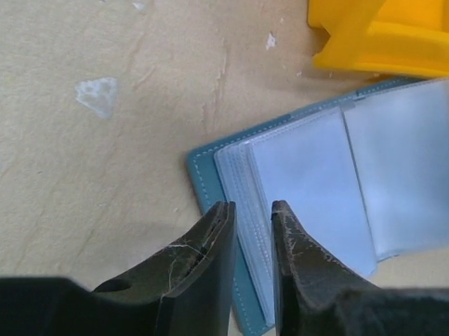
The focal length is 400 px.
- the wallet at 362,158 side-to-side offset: Right: 5.8 centimetres
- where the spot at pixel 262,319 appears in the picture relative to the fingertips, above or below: Below
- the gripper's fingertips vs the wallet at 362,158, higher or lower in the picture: Lower
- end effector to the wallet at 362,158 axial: 6.5 centimetres
